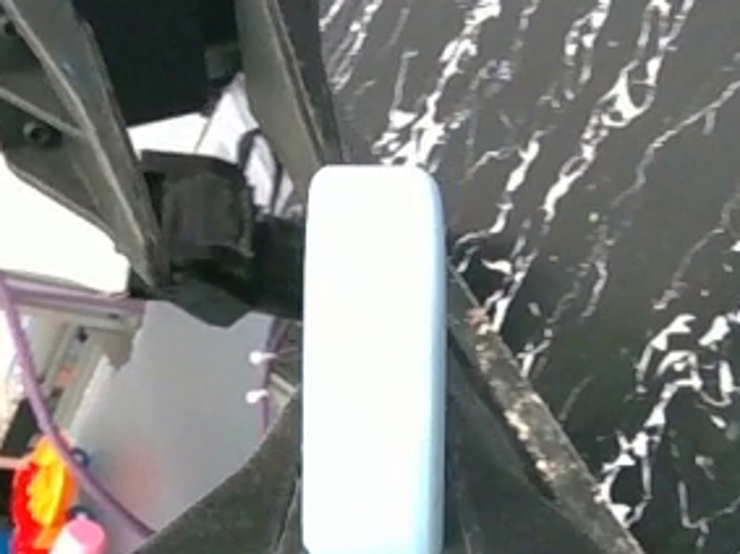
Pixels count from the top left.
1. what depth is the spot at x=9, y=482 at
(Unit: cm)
178.3 cm
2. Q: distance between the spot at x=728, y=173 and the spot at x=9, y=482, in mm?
1618 mm
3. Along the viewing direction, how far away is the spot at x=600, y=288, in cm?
46.3 cm
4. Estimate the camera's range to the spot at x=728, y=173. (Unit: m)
0.415 m
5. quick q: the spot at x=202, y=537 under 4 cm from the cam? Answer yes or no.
no
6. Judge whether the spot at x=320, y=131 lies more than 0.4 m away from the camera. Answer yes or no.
no
